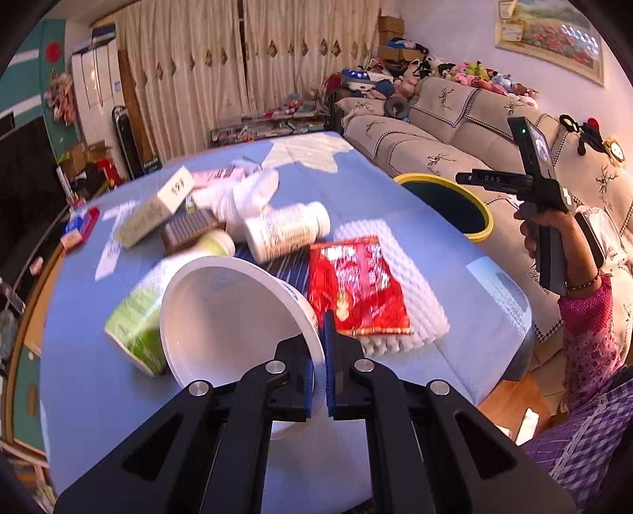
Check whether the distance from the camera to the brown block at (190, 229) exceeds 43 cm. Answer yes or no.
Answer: No
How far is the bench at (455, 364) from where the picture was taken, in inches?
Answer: 6.8
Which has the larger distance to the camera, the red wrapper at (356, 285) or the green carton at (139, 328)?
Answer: red wrapper
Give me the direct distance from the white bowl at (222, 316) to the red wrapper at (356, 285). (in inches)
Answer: 4.5
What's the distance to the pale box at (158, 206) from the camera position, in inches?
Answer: 9.2
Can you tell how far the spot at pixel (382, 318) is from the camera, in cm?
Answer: 17.7
